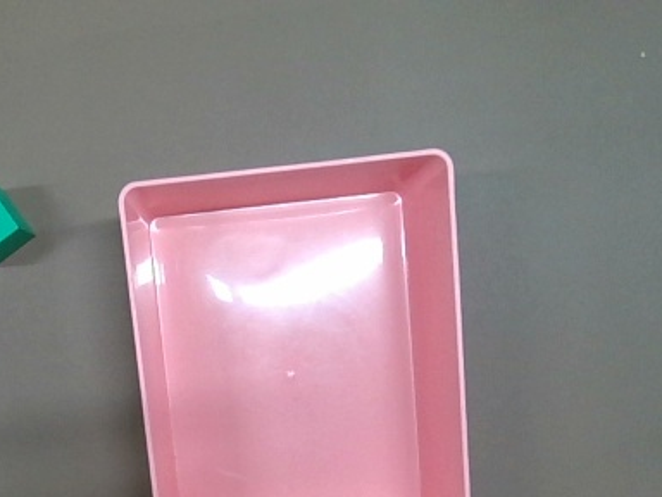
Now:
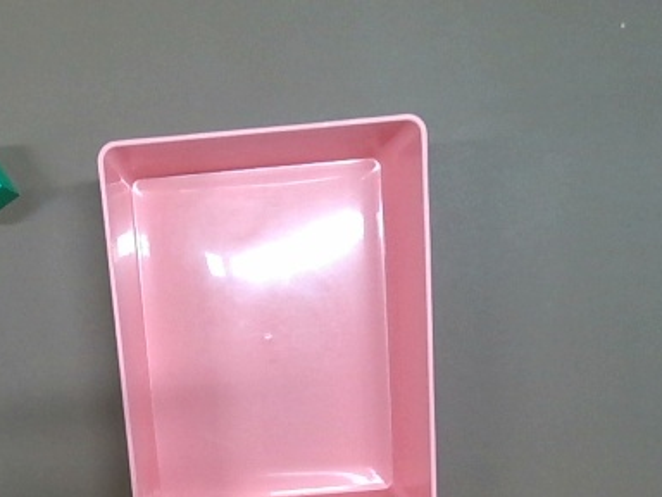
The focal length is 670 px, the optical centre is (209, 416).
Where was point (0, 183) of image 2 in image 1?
[17, 225]
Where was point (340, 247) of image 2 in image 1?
[362, 282]
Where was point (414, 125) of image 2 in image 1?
[440, 159]
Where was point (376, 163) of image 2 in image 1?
[398, 196]
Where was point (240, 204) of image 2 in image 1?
[260, 240]
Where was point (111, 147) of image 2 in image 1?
[132, 187]
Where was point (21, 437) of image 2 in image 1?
[40, 480]
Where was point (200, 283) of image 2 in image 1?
[221, 321]
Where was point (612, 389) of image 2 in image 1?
[645, 419]
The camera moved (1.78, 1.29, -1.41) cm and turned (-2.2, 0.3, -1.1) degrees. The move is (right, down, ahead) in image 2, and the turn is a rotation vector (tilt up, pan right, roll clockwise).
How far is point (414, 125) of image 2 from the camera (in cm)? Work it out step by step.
Same point in image 1: (440, 159)
Lens distortion: small
Corrected for the turn = (440, 159) rotated by (2.2, -0.3, 1.1) degrees = (445, 134)
Parallax in x = 445 - 414 = 31 px
Pixels from centre = 445 - 209 = 236 px
Depth = (focal length · move right - pixels from centre · move ahead) / parallax = (670 · 1.78 - 236 · (-1.41)) / 31 = (1192.6 - (-332.76)) / 31 = 1525.36 / 31 = 49.2 cm
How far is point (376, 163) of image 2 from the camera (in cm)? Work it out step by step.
Same point in image 1: (398, 196)
Lens distortion: small
Corrected for the turn = (398, 196) rotated by (2.2, -0.3, 1.1) degrees = (401, 171)
Parallax in x = 401 - 376 = 25 px
Pixels from centre = 401 - 209 = 192 px
Depth = (focal length · move right - pixels from centre · move ahead) / parallax = (670 · 1.78 - 192 · (-1.41)) / 25 = (1192.6 - (-270.72)) / 25 = 1463.32 / 25 = 58.5 cm
